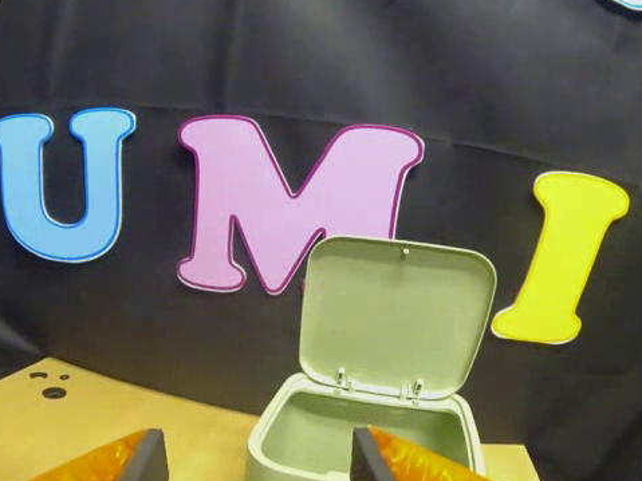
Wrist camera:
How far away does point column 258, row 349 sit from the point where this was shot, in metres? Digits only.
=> 0.703
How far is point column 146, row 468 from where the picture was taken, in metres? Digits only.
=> 0.111
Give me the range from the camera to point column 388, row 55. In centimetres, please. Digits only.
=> 54.7
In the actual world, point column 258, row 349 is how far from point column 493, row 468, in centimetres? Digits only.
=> 51.2
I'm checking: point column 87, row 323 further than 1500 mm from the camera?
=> no
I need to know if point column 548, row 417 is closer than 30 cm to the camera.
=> no
